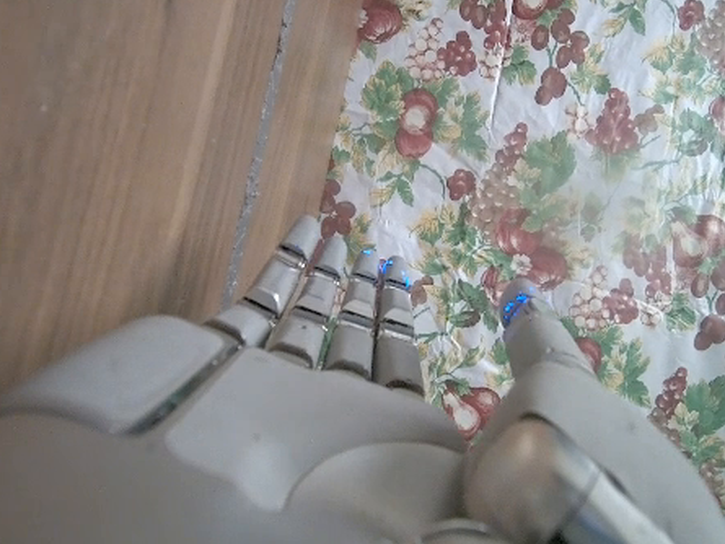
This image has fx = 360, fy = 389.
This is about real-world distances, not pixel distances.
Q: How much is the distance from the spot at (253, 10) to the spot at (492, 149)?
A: About 393 millimeters
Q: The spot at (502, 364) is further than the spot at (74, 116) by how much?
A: About 386 millimeters
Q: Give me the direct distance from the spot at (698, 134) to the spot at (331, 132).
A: About 542 millimeters
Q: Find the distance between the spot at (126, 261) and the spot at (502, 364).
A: About 481 millimeters
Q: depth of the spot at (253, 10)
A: About 228 millimeters
